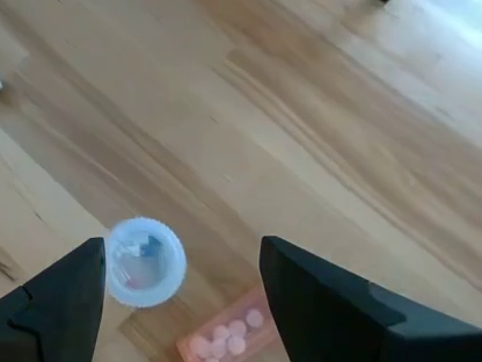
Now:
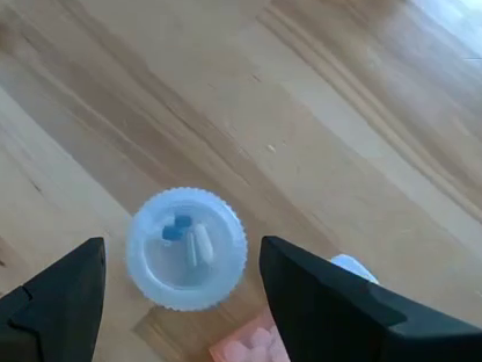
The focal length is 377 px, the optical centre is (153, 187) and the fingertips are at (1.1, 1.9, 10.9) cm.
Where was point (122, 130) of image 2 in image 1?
[105, 167]
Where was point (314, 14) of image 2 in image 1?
[261, 64]
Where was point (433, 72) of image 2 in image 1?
[362, 107]
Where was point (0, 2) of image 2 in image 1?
[7, 69]
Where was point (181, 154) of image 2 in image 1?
[152, 184]
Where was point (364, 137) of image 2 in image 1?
[306, 165]
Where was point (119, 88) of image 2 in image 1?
[103, 133]
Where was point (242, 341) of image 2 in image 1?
[205, 336]
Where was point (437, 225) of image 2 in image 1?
[367, 236]
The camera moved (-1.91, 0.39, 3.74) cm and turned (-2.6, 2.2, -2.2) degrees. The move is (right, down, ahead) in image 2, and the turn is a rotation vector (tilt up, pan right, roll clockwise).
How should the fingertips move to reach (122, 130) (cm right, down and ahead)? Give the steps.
Same point in image 1: (105, 167)
Lens distortion: small
Without the rotation = (105, 167) rotated by (2.6, -2.2, 2.2) degrees = (91, 148)
Shift in x = 91 - 122 = -31 px
Pixels from centre = 91 - 153 = -62 px
Depth = (focal length * move right - pixels from centre * move ahead) / shift = (377 * (-1.91) - (-62) * 3.74) / (-31) = (-720.07 - (-231.88)) / (-31) = -488.19 / (-31) = 15.7 cm
Right of the camera = (x - centre x) * depth / focal length = (122 - 153) * 15.7 / 377 = -1.3 cm
Down from the camera = (y - centre y) * depth / focal length = (130 - 187) * 15.7 / 377 = -2.4 cm
From the fingertips = (right, down, depth) - fingertips = (-1.3, -2.4, 15.7) - (1.1, 1.9, 10.9) = (-2.4, -4.3, 4.8) cm
Would the fingertips close on that exact spot? no
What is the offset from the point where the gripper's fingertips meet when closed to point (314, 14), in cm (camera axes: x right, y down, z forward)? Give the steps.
Same point in image 1: (261, 64)
Lens distortion: small
Without the rotation = (261, 64) rotated by (2.6, -2.2, 2.2) degrees = (252, 50)
Shift in x = 252 - 314 = -62 px
Pixels from centre = 252 - 153 = 99 px
Depth = (focal length * move right - pixels from centre * move ahead) / shift = (377 * (-1.91) - 99 * 3.74) / (-62) = (-720.07 - 370.26) / (-62) = -1090.33 / (-62) = 17.6 cm
Right of the camera = (x - centre x) * depth / focal length = (314 - 153) * 17.6 / 377 = 7.5 cm
Down from the camera = (y - centre y) * depth / focal length = (14 - 187) * 17.6 / 377 = -8.1 cm
From the fingertips = (right, down, depth) - fingertips = (7.5, -8.1, 17.6) - (1.1, 1.9, 10.9) = (6.4, -10.0, 6.7) cm
Would the fingertips close on that exact spot? no
